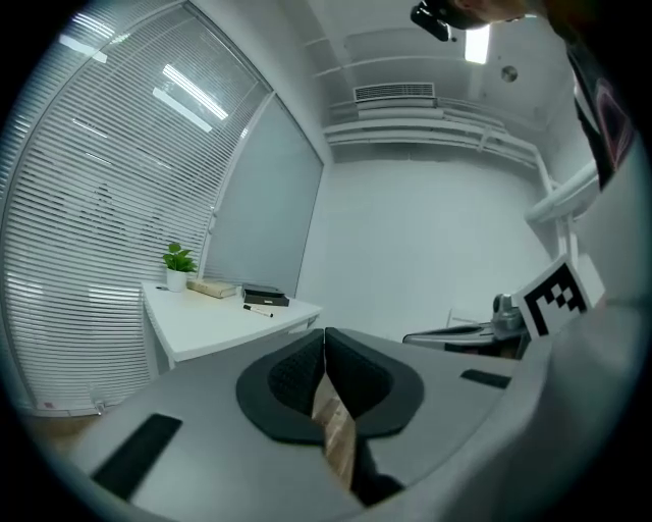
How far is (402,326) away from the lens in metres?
1.431

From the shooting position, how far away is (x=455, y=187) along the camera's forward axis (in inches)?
57.92

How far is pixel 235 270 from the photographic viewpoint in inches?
38.35

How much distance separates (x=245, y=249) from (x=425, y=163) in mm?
2337

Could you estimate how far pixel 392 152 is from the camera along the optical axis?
71.43 inches

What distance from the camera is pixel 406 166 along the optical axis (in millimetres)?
1713

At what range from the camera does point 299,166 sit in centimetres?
143.0

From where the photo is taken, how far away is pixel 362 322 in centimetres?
154.7

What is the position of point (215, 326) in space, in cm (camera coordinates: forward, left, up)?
(36.3, 31.6, -19.3)

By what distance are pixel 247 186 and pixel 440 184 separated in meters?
2.108

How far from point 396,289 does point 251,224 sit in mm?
1480

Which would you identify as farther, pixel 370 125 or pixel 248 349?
pixel 370 125

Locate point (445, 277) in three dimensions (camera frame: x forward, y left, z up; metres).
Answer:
(1.377, -1.265, -0.197)

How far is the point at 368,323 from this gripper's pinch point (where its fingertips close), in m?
1.615

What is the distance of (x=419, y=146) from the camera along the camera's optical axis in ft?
5.632

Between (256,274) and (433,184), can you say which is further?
(433,184)

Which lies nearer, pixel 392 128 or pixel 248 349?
pixel 248 349

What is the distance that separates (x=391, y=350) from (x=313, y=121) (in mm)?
2178

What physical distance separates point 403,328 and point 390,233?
103.1cm

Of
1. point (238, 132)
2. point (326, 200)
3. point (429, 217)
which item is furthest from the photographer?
point (326, 200)

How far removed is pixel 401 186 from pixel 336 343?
2.078m

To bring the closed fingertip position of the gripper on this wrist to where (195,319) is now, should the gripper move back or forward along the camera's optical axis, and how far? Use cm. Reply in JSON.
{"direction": "forward", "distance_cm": 24.7}

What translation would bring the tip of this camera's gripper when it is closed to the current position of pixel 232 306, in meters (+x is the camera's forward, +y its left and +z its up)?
(0.470, 0.403, -0.147)

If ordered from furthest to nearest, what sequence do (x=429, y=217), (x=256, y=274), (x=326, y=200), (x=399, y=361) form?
(x=326, y=200)
(x=429, y=217)
(x=256, y=274)
(x=399, y=361)

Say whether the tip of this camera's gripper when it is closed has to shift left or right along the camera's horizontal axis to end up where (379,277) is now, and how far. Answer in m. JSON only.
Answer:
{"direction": "right", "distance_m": 0.561}

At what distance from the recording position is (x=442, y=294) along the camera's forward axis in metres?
1.363

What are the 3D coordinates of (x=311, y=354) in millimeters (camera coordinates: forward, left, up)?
(88, 9, -60)
